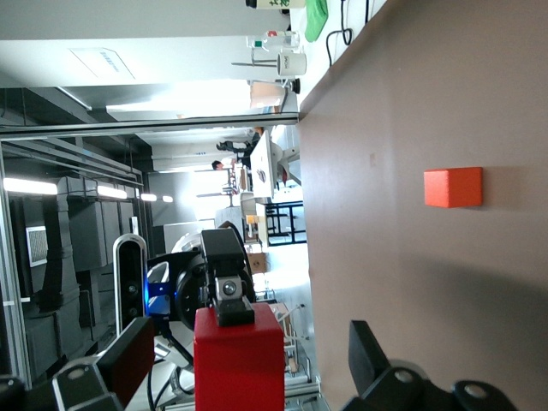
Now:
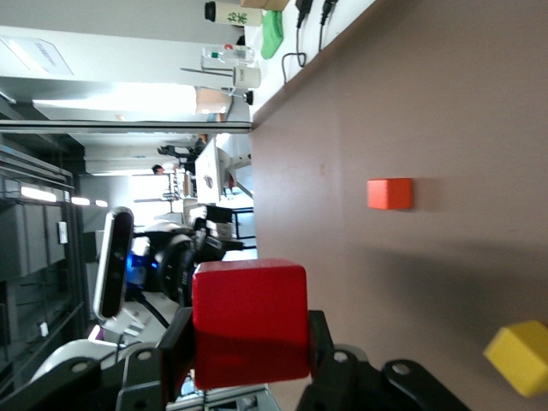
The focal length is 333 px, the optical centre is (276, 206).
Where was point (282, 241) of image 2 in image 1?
[333, 238]
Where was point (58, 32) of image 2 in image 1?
[119, 40]
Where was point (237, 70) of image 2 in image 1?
[281, 57]
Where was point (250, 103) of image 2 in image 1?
[297, 91]
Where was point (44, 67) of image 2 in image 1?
[109, 74]
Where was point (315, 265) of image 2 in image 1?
[366, 267]
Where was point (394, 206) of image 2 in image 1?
[458, 203]
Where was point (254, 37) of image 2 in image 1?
[299, 20]
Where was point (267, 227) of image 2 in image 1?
[317, 223]
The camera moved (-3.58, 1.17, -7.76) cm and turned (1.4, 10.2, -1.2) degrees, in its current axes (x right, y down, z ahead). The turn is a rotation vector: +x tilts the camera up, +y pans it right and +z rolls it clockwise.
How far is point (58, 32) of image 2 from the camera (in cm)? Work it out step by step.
In image 1: (119, 40)
Lens distortion: small
Without the rotation = (119, 40) rotated by (-1.4, -10.2, 1.2) degrees = (46, 29)
Parallax in x = 46 - 58 = -12 px
Pixels from centre = 46 - 276 = -230 px
Depth = (focal length * move right - pixels from centre * move ahead) / parallax = (333 * (-3.58) - (-230) * (-7.76)) / (-12) = (-1192.14 - 1784.8) / (-12) = -2976.94 / (-12) = 248.1 cm
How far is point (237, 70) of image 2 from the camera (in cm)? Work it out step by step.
In image 1: (281, 57)
Lens distortion: small
Without the rotation = (281, 57) rotated by (-1.4, -10.2, 1.2) degrees = (225, 64)
Parallax in x = 225 - 237 = -12 px
Pixels from centre = 225 - 276 = -51 px
Depth = (focal length * move right - pixels from centre * move ahead) / parallax = (333 * (-3.58) - (-51) * (-7.76)) / (-12) = (-1192.14 - 395.76) / (-12) = -1587.9 / (-12) = 132.3 cm
